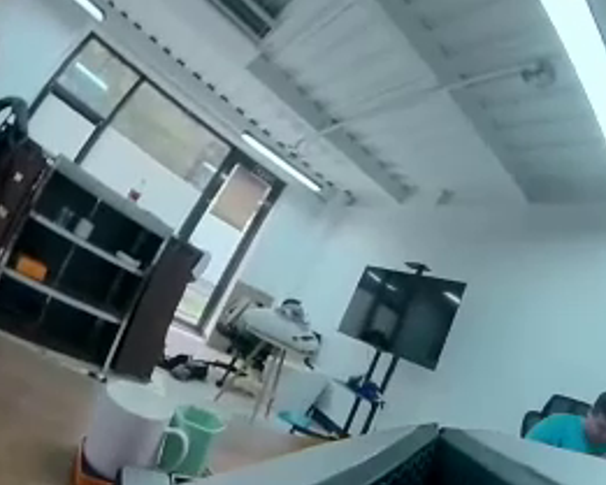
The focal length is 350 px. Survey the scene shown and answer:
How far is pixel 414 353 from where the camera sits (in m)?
2.434

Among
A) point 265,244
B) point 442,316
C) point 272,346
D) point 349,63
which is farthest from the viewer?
point 265,244

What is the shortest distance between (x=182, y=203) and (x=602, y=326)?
5031 millimetres

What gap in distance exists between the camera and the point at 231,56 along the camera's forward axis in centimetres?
307.9

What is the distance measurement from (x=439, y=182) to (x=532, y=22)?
2234 millimetres

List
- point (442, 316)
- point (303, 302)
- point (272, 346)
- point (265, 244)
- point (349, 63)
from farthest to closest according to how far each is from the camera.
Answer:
point (265, 244) > point (303, 302) > point (272, 346) > point (349, 63) > point (442, 316)

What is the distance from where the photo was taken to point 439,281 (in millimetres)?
2578

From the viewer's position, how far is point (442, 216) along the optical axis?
3.467 m

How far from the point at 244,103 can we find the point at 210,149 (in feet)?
3.021

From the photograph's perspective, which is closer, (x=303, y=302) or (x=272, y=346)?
(x=272, y=346)

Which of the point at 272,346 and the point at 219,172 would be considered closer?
the point at 272,346

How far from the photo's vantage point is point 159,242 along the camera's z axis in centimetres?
237.8

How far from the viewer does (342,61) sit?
2.826 meters

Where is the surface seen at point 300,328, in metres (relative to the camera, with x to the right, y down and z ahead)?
(-0.036, 0.688, 2.892)

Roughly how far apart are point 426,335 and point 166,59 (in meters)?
4.517

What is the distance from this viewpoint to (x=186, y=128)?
16.470 ft

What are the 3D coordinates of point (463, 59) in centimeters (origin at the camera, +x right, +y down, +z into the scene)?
(98.6, -126.4, 201.8)

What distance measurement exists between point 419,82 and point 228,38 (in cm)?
159.3

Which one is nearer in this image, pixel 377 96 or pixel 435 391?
pixel 435 391

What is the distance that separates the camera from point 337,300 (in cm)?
415.3

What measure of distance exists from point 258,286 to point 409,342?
298.3cm

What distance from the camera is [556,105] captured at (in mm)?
1804

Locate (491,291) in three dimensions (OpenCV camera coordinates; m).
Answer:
(1.500, 0.417, 2.556)
